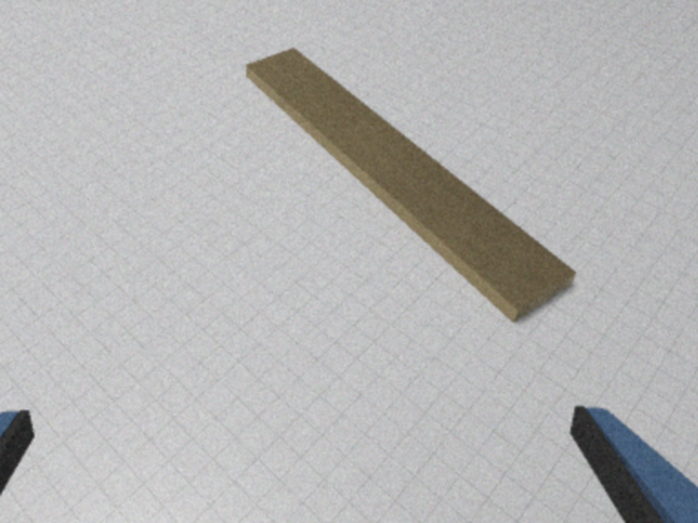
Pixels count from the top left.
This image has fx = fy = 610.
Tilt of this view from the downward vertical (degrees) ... 40°
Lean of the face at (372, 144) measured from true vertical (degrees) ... 90°
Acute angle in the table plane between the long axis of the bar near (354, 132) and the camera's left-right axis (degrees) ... 53°
